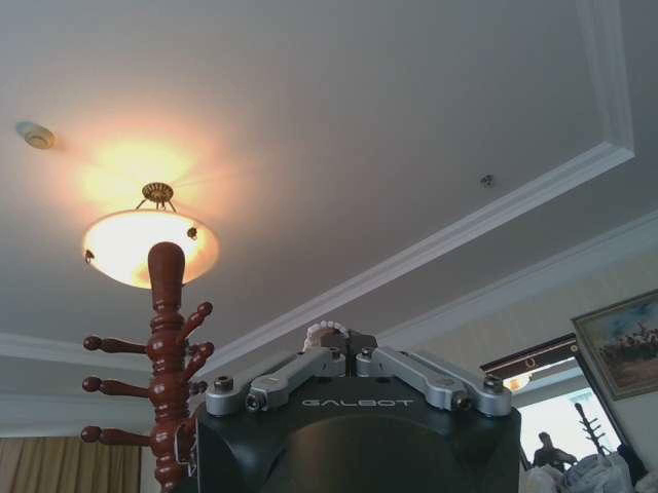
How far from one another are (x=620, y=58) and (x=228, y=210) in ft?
6.41

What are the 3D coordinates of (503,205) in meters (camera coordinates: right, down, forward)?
(1.174, -0.288, 2.633)

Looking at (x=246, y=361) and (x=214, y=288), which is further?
(x=246, y=361)

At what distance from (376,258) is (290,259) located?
2.159 ft

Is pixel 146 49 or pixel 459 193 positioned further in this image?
pixel 459 193

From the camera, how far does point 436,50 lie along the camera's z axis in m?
1.64

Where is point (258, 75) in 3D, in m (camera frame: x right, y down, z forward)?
(-0.261, -0.693, 1.590)

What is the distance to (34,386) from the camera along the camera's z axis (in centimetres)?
356.5

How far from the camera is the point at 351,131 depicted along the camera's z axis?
1.92 meters

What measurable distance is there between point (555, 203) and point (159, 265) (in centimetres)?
249.1

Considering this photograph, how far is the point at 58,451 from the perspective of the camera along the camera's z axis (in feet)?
13.71

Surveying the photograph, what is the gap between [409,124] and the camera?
6.389ft

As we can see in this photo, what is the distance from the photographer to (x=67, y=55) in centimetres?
139.2

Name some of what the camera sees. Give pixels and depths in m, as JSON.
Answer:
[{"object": "red-brown coat stand", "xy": [166, 359], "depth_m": 0.844}]

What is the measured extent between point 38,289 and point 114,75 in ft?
5.67

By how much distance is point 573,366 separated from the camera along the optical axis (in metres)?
2.93

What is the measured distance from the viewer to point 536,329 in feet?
10.50

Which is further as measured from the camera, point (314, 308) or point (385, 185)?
point (314, 308)
